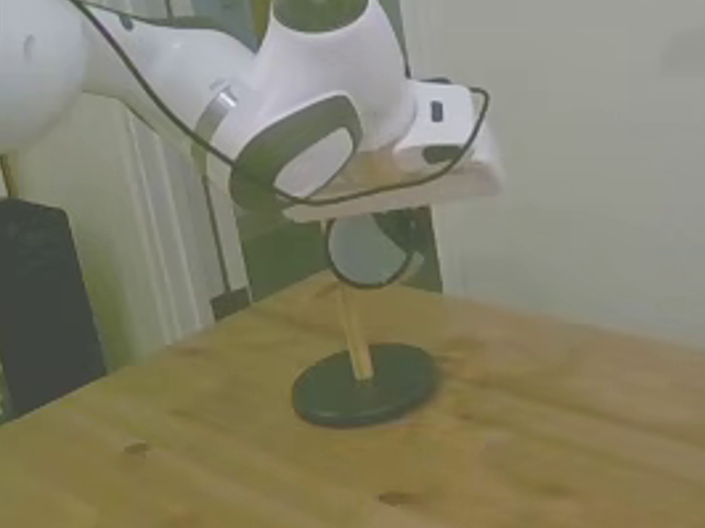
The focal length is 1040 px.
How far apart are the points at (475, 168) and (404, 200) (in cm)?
7.6
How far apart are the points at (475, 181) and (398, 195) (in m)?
0.069
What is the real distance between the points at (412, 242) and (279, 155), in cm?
29.0
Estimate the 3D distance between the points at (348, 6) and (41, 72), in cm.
23.7
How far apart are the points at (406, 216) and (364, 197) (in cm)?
5.6
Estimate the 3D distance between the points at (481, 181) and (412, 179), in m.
0.060
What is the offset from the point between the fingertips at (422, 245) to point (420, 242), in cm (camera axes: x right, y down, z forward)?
-0.1, -0.5, -2.6
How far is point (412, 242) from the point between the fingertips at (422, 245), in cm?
2.9
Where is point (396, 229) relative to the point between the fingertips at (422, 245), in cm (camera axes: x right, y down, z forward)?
-2.2, -1.9, -4.7
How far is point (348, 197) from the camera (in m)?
0.914
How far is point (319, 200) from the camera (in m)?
0.914
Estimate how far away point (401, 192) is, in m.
0.913
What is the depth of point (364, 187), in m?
0.903
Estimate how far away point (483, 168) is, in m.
0.889
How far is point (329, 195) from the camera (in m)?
0.909
